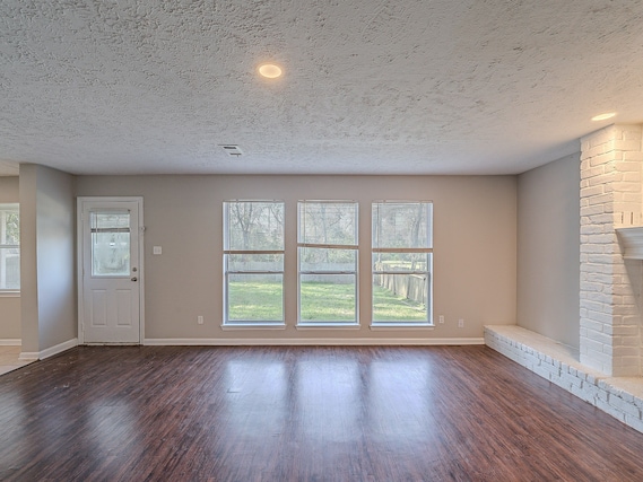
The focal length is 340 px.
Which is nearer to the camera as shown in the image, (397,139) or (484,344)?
(397,139)

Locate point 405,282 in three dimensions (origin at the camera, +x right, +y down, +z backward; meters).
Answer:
(1.26, 0.62, -5.10)

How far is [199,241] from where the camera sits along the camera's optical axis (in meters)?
5.12

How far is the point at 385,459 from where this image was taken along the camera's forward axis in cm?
231

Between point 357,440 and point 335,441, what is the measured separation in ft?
0.55

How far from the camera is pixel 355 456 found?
2.36 metres

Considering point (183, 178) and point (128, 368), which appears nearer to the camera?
point (128, 368)

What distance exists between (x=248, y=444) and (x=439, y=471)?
1334mm

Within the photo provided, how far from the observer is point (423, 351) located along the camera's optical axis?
468 cm

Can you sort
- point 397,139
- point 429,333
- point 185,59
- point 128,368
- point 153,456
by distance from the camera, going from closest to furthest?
1. point 185,59
2. point 153,456
3. point 397,139
4. point 128,368
5. point 429,333

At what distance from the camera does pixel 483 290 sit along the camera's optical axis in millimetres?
4996

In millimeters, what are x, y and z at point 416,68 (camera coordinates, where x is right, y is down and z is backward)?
(566, -1026, -2024)

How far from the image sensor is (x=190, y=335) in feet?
16.8

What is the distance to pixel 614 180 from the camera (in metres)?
2.98

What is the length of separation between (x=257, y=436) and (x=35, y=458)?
1477 mm

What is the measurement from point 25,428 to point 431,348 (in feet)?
14.4

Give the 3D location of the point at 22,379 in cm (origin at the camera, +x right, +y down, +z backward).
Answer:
(-325, 151, -388)

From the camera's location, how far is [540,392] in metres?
3.30

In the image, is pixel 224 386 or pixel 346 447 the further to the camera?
pixel 224 386

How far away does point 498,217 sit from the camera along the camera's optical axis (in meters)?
4.99

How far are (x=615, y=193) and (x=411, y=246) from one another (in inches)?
98.8

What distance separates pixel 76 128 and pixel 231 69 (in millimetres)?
1965

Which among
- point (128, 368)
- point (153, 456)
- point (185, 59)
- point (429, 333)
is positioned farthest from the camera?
point (429, 333)
